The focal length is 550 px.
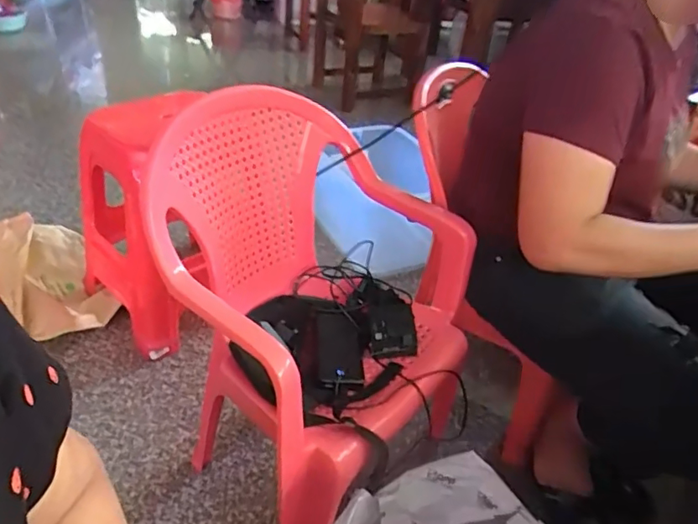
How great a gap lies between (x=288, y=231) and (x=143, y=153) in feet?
1.129

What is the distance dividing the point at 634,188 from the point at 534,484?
1.937 feet

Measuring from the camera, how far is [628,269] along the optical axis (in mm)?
818

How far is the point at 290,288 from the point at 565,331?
1.567 ft

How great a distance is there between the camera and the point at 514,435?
1128 millimetres

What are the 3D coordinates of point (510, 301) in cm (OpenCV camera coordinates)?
(26.9, 6.5, 93.9)

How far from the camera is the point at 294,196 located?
981 millimetres

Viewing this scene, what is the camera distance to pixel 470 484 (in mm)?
861

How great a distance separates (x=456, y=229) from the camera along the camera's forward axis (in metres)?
0.953

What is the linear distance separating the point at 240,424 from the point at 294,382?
0.571 metres

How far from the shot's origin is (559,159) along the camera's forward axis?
0.820 meters

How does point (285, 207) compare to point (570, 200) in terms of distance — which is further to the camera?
point (285, 207)

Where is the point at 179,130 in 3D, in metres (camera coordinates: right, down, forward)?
(-0.316, -0.245, 1.003)

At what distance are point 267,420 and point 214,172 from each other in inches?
15.25

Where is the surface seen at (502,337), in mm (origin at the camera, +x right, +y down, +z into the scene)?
(273, 134, 1000)

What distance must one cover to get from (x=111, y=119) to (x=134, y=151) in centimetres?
11.8

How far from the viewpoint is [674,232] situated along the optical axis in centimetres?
77.9

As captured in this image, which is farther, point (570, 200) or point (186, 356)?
point (186, 356)

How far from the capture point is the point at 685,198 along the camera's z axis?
126.9 centimetres

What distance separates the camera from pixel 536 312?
91.1cm

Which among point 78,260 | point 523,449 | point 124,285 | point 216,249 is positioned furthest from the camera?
point 78,260

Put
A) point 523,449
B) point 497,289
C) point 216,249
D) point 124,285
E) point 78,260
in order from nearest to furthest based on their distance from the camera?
1. point 216,249
2. point 497,289
3. point 523,449
4. point 124,285
5. point 78,260

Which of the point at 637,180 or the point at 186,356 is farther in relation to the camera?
the point at 186,356
